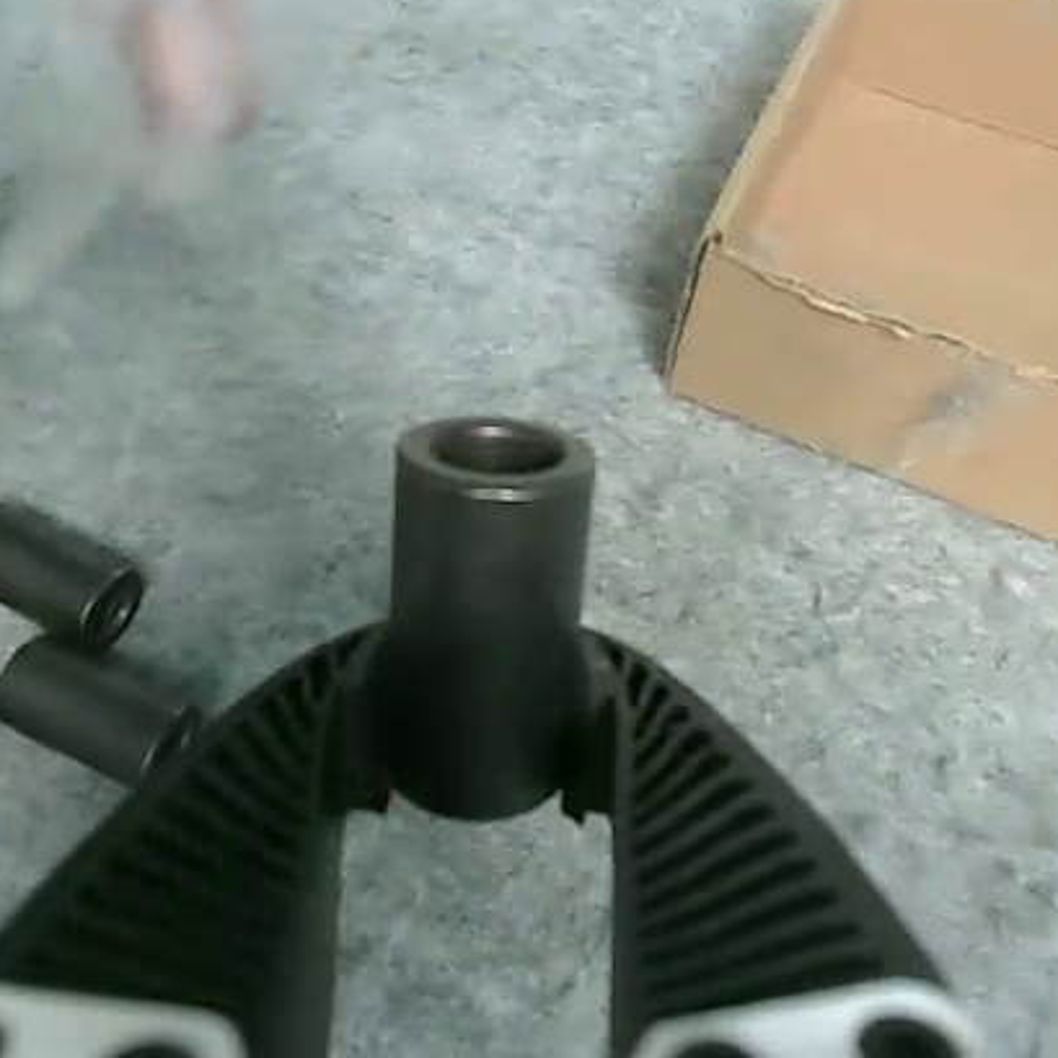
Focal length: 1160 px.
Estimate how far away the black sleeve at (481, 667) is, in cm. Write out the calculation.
Actual span ≈ 3.6 cm
Edges: (475, 819), (493, 419)
Span in the image = √((493 − 475)² + (819 − 419)²) = 400 px
Distance = focal length × actual span ÷ span in the image = 1160 × 3.6 ÷ 400 = 10.4 cm
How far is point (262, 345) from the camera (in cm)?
28.2
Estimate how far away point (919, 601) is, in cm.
25.5
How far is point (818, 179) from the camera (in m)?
0.34
